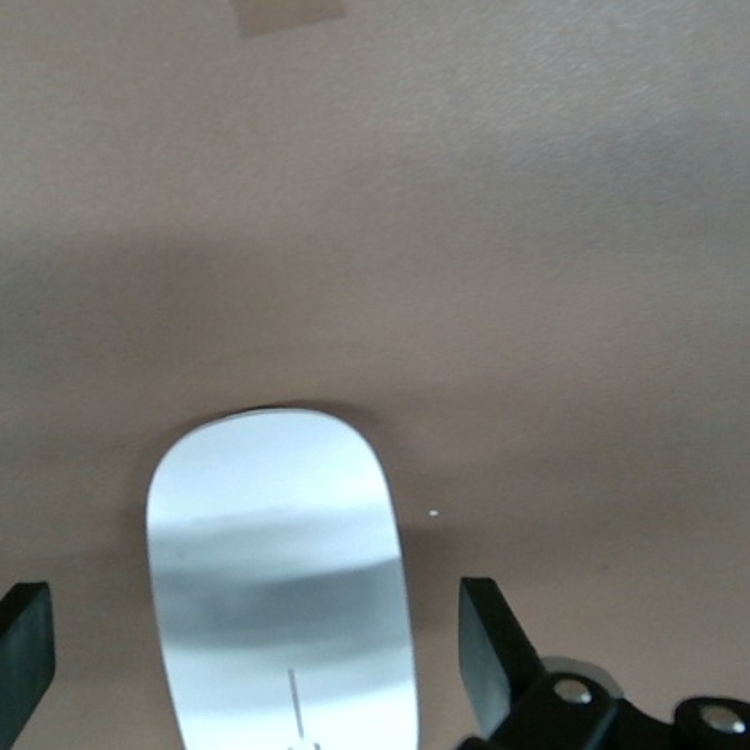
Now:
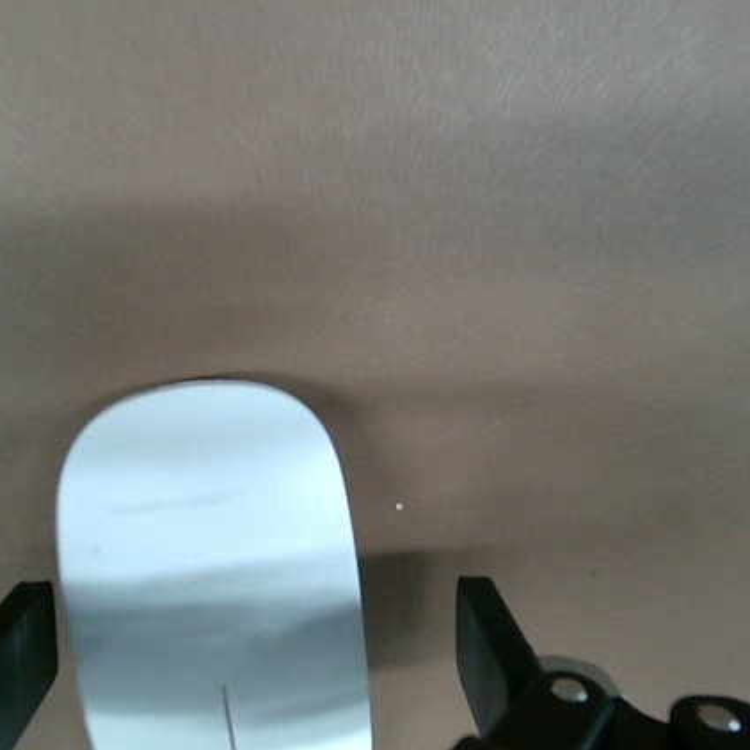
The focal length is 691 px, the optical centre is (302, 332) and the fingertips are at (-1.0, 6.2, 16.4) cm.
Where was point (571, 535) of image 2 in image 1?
[582, 534]
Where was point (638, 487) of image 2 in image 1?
[641, 490]
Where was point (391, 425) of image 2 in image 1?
[425, 440]
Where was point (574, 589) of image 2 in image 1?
[587, 581]
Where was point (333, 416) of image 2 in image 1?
[376, 436]
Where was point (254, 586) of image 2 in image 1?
[311, 584]
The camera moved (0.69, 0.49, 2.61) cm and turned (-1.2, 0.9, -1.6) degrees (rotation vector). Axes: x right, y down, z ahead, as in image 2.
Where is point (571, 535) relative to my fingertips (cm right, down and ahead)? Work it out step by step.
Same point in image 1: (582, 534)
Lens distortion: small
With the camera's turn undone = (582, 534) rotated by (1.2, -0.9, 1.6) degrees = (562, 525)
Shift in y = 525 - 535 = -10 px
Pixels from centre = 525 - 332 = 193 px
Depth = (focal length * move down - pixels from centre * move ahead) / shift = (691 * 0.49 - 193 * 2.61) / (-10) = (338.59 - 503.73) / (-10) = -165.14 / (-10) = 16.5 cm
Right of the camera = (x - centre x) * depth / focal length = (571 - 302) * 16.5 / 691 = 6.4 cm
Down from the camera = (y - centre y) * depth / focal length = (535 - 332) * 16.5 / 691 = 4.8 cm
Offset = (right, down, depth) - fingertips = (6.4, 4.8, 16.5) - (-1.0, 6.2, 16.4) = (7.4, -1.4, 0.1) cm
Between the fingers? no
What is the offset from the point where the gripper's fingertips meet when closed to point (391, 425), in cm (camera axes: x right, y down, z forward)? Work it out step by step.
Same point in image 1: (425, 440)
Lens distortion: small, but the point shifts too little to triangulate reliably
Estimated depth ~ 14.9 cm
Right of the camera = (x - centre x) * depth / focal length = (391 - 302) * 14.9 / 691 = 1.9 cm
Down from the camera = (y - centre y) * depth / focal length = (425 - 332) * 14.9 / 691 = 2.0 cm
Offset = (right, down, depth) - fingertips = (1.9, 2.0, 14.9) - (-1.0, 6.2, 16.4) = (2.9, -4.2, -1.5) cm
Between the fingers? no
